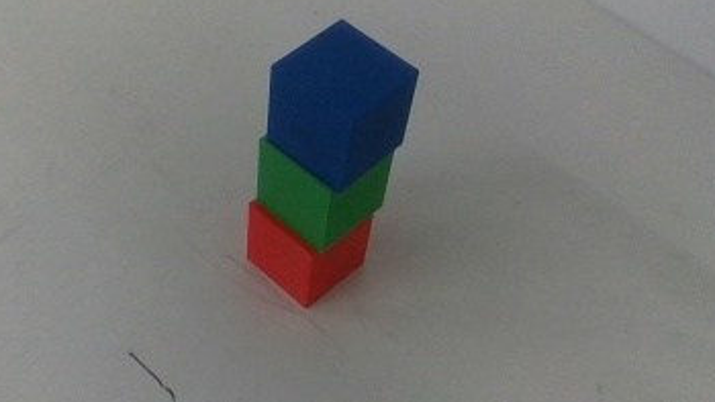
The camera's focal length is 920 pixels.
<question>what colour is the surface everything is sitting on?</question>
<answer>white or light grey</answer>
<question>Assess if the point at (460, 13) is at a larger distance from the camera than the point at (250, 137). Return a boolean.</question>
<answer>True</answer>
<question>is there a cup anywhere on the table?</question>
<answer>no, there isn't</answer>
<question>The small dark scratch seen at (162, 384): more than 40 inches from the lens or not? Return a boolean.</question>
<answer>False</answer>
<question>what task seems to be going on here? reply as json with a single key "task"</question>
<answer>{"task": "stacking cubes into a tower"}</answer>
